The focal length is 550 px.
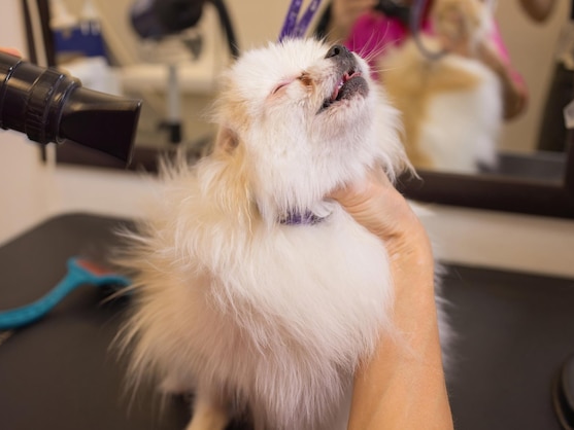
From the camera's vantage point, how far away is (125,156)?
47cm

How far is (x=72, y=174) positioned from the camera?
118 cm

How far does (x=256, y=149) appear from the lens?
1.69ft

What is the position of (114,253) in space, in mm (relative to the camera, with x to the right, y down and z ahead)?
(-296, 67, 946)

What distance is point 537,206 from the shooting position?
91 cm

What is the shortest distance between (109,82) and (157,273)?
67 centimetres

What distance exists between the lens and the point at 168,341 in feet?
1.92

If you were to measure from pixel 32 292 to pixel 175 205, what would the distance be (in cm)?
42

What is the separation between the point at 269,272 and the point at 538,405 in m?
0.38

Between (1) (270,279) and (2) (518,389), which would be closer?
(1) (270,279)

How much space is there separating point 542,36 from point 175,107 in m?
0.71

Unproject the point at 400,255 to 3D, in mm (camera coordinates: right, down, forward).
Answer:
(113, 41, 547)

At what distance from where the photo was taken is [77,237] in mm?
1043

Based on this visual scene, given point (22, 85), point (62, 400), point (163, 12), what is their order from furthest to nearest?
point (163, 12) → point (62, 400) → point (22, 85)

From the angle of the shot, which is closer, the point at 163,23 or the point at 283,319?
the point at 283,319

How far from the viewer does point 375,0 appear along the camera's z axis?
979 mm

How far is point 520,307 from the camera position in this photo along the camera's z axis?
837 mm

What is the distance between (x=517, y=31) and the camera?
3.03ft

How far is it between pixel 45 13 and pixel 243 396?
0.89 meters

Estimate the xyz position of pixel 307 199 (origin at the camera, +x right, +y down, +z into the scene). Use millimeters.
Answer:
(19, -15, 517)

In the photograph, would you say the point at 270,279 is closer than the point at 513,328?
Yes

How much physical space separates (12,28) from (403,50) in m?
0.78

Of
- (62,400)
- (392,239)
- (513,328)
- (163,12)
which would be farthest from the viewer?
(163,12)
